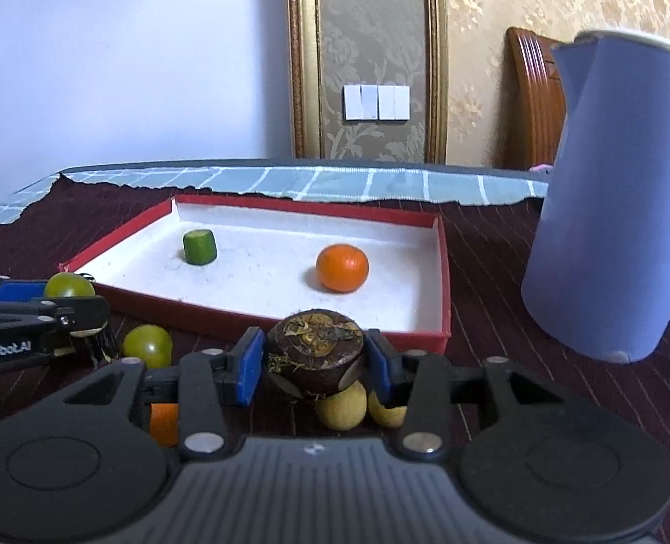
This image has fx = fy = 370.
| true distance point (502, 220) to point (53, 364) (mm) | 495 |
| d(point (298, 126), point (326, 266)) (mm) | 687 |
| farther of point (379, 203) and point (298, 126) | point (298, 126) |
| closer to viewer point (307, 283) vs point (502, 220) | point (307, 283) |
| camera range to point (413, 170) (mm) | 596 |
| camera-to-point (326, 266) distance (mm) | 296 |
